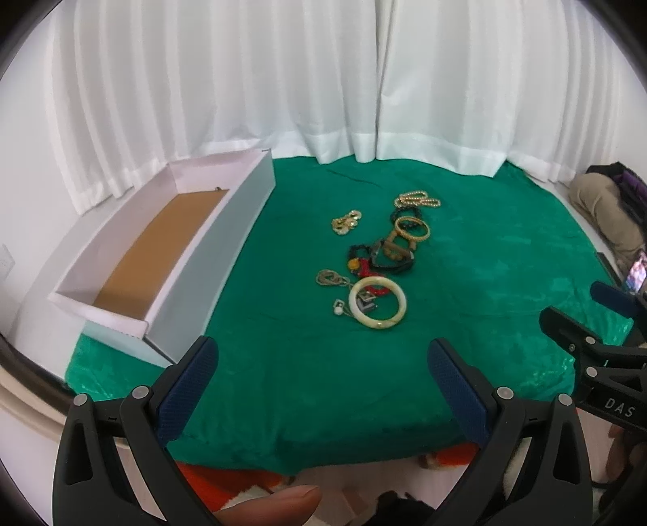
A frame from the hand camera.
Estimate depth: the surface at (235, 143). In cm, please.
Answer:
~66.1 centimeters.
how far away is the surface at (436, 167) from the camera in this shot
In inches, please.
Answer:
~25.8 inches.
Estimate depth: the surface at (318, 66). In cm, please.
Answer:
~49.2 centimeters.
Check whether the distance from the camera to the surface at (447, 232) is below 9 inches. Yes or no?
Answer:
No.
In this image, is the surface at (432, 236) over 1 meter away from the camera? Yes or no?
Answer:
No.
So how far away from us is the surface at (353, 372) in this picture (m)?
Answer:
~0.262 meters.
